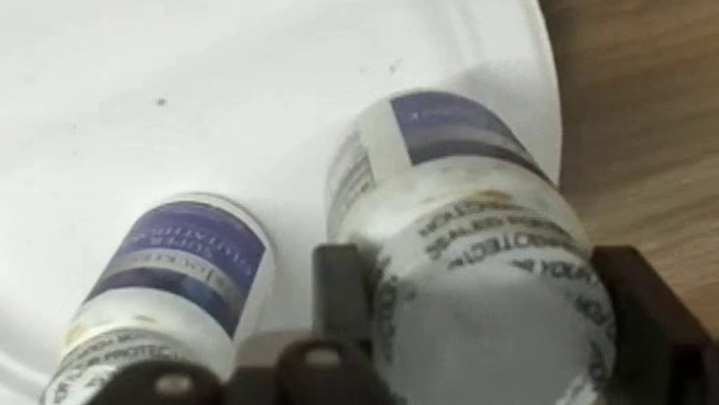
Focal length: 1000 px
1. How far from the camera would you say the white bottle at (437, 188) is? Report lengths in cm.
It's roughly 17.6 cm from the lens.
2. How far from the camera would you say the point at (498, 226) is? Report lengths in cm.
It's roughly 16.1 cm from the lens.
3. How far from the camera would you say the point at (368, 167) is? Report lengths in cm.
It's roughly 19.8 cm from the lens.
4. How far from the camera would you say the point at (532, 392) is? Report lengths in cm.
It's roughly 16.3 cm from the lens.
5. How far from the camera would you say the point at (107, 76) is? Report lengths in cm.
It's roughly 27.7 cm from the lens.
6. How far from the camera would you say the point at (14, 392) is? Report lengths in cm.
It's roughly 30.7 cm from the lens.
